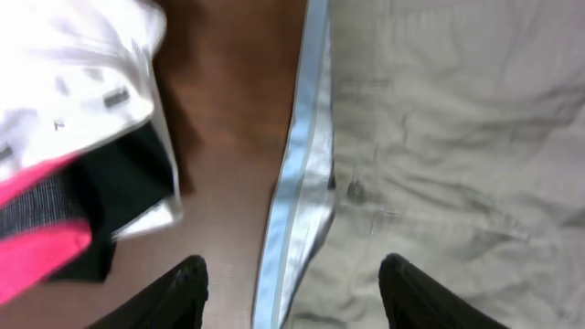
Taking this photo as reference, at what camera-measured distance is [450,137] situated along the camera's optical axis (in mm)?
266

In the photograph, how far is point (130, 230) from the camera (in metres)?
0.191

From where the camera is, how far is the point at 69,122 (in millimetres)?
143

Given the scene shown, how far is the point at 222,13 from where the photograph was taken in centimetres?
24.0

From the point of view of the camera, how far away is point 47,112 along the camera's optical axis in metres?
0.136

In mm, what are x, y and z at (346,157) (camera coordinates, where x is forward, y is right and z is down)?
(254, 44, -6)

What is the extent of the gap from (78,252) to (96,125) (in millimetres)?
71

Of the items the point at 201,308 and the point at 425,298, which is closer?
the point at 425,298

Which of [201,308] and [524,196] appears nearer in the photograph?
[201,308]

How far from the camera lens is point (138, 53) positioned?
0.502ft

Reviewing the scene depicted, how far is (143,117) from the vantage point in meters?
0.162

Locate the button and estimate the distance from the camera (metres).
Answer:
(356, 193), 0.256 metres

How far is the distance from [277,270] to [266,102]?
14.0 cm

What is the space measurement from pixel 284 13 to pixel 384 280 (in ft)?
0.744

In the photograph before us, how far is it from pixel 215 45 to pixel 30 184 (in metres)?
0.157

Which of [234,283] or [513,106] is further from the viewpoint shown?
[513,106]

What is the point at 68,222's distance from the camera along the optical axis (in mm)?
144

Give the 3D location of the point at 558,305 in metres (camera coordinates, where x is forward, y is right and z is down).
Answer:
(0.282, 0.253, 0.135)
